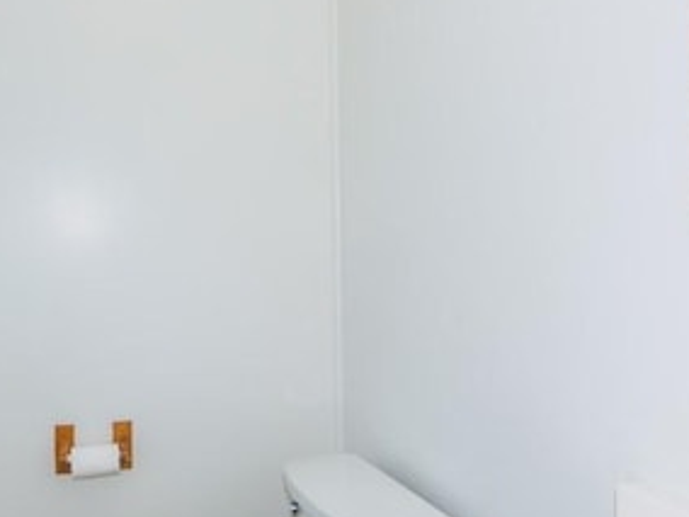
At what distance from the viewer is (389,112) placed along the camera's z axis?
5.77ft

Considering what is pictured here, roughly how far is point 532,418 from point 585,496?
0.15 m

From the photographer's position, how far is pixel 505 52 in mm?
1325

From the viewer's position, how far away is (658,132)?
1.03m

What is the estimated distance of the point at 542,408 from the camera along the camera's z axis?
48.9 inches

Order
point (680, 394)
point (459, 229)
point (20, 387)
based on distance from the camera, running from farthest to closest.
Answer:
point (20, 387) > point (459, 229) > point (680, 394)

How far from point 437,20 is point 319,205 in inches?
25.4

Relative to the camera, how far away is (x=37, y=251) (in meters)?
1.74

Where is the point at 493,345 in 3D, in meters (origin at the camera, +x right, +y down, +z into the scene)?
(0.25, 0.15, 1.36)

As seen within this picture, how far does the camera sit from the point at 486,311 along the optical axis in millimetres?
1388

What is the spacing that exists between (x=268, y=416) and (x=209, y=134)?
2.54ft

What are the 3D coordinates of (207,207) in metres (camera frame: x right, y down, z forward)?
(-0.37, -0.14, 1.91)

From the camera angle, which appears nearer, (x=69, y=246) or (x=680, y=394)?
(x=680, y=394)

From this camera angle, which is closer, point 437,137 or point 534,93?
point 534,93

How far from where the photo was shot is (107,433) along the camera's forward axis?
181cm

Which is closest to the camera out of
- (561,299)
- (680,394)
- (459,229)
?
(680,394)

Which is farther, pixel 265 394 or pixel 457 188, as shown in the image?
pixel 265 394

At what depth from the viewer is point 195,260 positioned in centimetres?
190

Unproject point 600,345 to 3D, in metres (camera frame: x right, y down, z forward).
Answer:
(0.35, 0.12, 1.13)

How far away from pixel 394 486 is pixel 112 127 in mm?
1092

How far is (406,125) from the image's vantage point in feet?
5.51

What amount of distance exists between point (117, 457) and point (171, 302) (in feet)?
1.36

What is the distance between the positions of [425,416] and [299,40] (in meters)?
1.05
